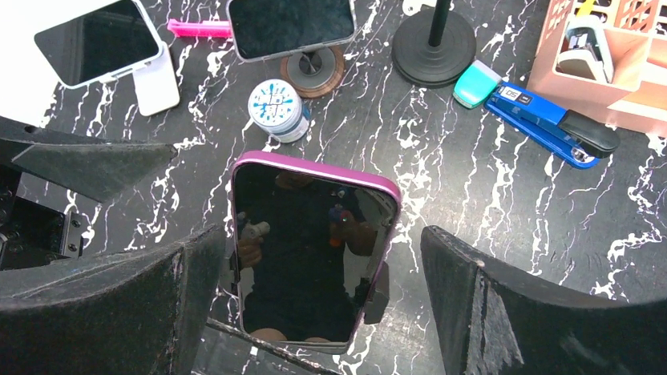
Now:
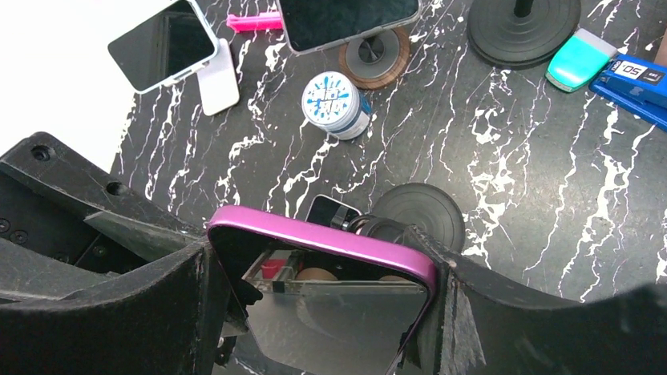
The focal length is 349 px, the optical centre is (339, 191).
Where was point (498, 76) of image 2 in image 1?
[416, 93]
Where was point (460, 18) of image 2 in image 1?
[386, 43]
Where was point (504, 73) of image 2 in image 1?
[422, 90]
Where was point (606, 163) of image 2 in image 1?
[497, 164]
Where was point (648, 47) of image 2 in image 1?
[522, 78]
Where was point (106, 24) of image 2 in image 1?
[21, 12]
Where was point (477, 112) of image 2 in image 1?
[401, 122]
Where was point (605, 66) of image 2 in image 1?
[494, 89]
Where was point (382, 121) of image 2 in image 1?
[320, 126]
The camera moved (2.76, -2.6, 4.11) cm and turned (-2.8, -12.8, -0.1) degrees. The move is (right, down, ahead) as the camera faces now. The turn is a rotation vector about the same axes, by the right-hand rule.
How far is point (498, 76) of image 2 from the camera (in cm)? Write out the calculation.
Same point in image 1: (416, 93)
Lens distortion: small
With the camera's turn undone = (416, 93) rotated by (2.8, 12.8, 0.1) degrees = (506, 66)
Disparity in y = 66 - 76 = -10 px
Pixels from centre = 66 - 191 = -125 px
Depth = (focal length * move down - pixels from centre * move ahead) / disparity = (349 * (-2.6) - (-125) * 4.11) / (-10) = (-907.4 - (-513.75)) / (-10) = -393.65 / (-10) = 39.4 cm
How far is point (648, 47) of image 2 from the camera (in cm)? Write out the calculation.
Same point in image 1: (522, 78)
Lens distortion: small
With the camera's turn undone = (522, 78) rotated by (2.8, 12.8, 0.1) degrees = (642, 39)
Disparity in y = 39 - 47 = -8 px, too small to triangulate
Estimated depth ≈ 34.4 cm
